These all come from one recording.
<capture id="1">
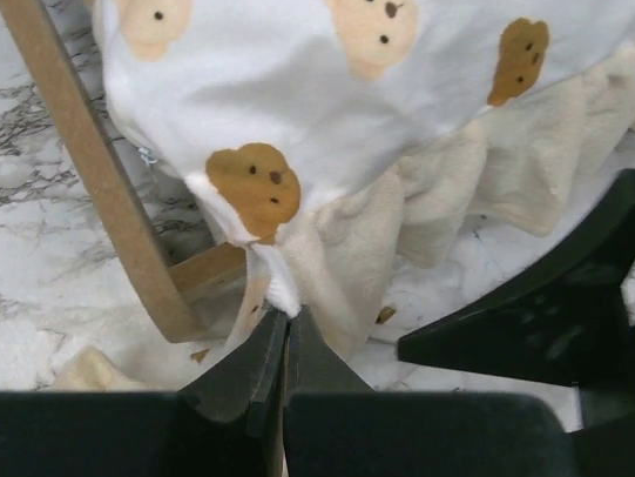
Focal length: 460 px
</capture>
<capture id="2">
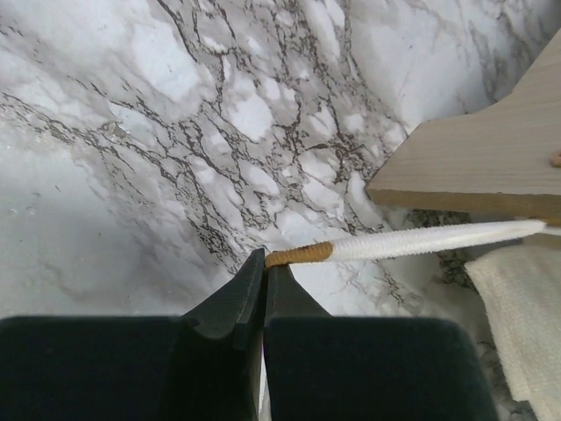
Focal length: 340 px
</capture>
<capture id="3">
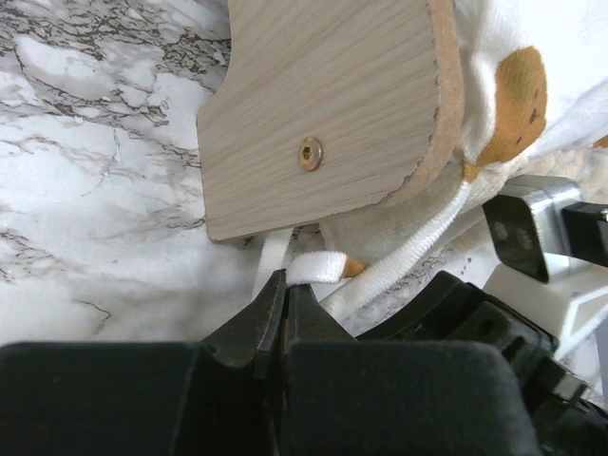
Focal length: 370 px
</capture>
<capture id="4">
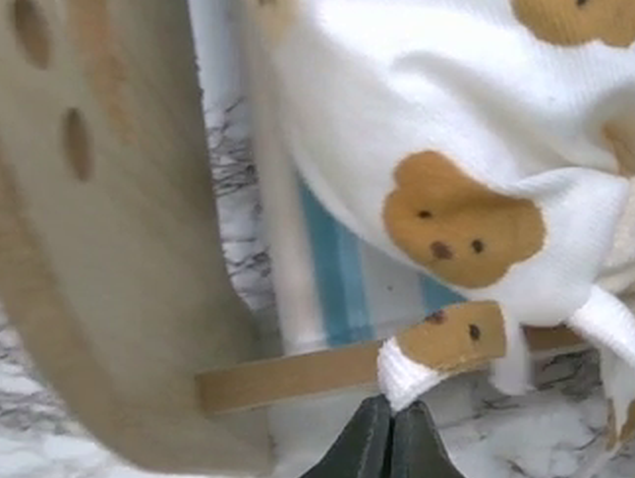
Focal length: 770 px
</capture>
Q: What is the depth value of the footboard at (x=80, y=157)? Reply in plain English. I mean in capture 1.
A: Around 17 cm.
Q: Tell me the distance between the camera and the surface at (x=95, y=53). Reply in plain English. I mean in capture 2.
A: It's roughly 13 cm from the lens.
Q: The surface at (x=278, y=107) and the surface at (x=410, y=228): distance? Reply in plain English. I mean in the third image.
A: Around 7 cm.
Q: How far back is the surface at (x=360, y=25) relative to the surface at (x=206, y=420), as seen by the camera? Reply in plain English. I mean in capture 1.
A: It's 13 cm farther away.
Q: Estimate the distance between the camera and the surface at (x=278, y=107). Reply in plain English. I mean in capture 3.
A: Somewhere near 15 cm.
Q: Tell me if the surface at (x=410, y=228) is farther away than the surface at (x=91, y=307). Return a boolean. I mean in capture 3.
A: False
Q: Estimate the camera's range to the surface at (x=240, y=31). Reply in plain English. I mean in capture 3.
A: The surface at (x=240, y=31) sits about 17 cm away.
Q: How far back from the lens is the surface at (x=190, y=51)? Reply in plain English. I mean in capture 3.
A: Roughly 21 cm.
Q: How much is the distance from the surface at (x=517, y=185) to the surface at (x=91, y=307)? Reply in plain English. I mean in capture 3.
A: Around 20 cm.
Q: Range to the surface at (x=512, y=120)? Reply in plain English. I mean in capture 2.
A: I'd estimate 18 cm.
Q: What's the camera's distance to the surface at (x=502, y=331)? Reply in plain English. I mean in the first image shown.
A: I'd estimate 19 cm.
